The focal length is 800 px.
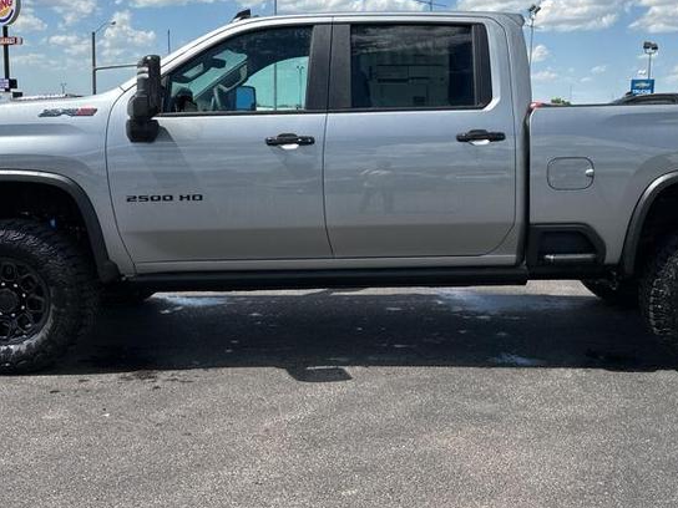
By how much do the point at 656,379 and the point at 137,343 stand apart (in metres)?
3.38

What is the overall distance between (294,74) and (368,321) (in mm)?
2109

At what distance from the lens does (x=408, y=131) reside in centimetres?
450

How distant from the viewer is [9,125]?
185 inches

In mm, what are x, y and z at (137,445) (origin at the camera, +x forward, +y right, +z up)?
(3823, -922, -877)

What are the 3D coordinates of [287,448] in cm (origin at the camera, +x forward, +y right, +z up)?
(372, -23, -88)

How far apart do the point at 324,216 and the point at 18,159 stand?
1762 millimetres

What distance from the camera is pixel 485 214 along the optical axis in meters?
4.57

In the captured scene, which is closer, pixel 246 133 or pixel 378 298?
pixel 246 133

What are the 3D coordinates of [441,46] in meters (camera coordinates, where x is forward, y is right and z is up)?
(4.66, 0.61, 1.23)

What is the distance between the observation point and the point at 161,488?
11.1 ft

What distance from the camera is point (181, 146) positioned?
15.0ft

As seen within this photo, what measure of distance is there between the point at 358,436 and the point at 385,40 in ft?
7.54

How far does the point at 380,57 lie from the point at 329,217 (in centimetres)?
99

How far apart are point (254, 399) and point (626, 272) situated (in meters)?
2.27

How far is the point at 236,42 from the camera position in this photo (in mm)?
4713

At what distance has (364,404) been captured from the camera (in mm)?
4271

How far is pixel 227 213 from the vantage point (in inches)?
183

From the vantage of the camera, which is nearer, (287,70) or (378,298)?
(287,70)

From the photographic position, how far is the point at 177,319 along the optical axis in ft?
20.7
